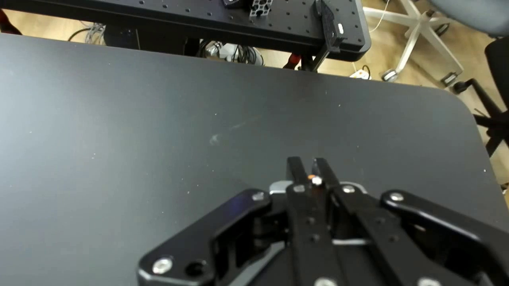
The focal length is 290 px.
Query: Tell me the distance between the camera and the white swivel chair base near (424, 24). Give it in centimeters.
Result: 158.7
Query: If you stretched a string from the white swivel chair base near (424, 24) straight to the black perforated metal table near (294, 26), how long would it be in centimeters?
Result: 150.1
